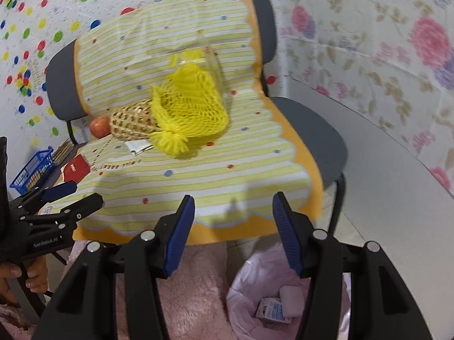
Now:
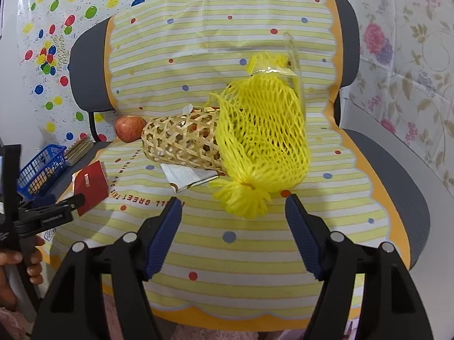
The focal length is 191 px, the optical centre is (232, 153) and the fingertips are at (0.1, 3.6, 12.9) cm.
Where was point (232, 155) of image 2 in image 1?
[159, 116]
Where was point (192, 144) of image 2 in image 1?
[141, 120]
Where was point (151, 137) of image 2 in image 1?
[115, 122]
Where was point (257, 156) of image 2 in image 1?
[179, 117]
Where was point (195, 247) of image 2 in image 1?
[146, 182]
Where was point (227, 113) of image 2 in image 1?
[157, 94]
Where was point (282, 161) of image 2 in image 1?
[200, 120]
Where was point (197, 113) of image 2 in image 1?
[144, 101]
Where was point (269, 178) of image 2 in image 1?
[185, 128]
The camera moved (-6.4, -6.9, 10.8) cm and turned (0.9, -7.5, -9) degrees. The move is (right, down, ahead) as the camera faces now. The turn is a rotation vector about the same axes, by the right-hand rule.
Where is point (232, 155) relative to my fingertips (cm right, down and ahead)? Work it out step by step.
In image 1: (159, 116)
Lens distortion: too large to triangulate
Depth ≈ 18.1 cm
Right of the camera = (x - centre x) * depth / focal length = (232 - 232) * 18.1 / 191 = 0.0 cm
Down from the camera = (y - centre y) * depth / focal length = (155 - 153) * 18.1 / 191 = 0.2 cm
From the fingertips = (right, down, depth) - fingertips = (0.0, 0.2, 18.1) - (0.1, 3.6, 12.9) = (-0.1, -3.4, 5.2) cm
If I closed now, would that point be between the fingertips? no
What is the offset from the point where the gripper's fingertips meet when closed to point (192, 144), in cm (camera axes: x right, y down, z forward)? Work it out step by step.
In image 1: (141, 120)
Lens distortion: too large to triangulate
Depth ≈ 23.5 cm
Right of the camera = (x - centre x) * depth / focal length = (192 - 232) * 23.5 / 191 = -4.9 cm
Down from the camera = (y - centre y) * depth / focal length = (144 - 153) * 23.5 / 191 = -1.1 cm
From the fingertips = (right, down, depth) - fingertips = (-4.9, -1.1, 23.5) - (0.1, 3.6, 12.9) = (-5.0, -4.7, 10.6) cm
If I closed now, would that point be between the fingertips? no
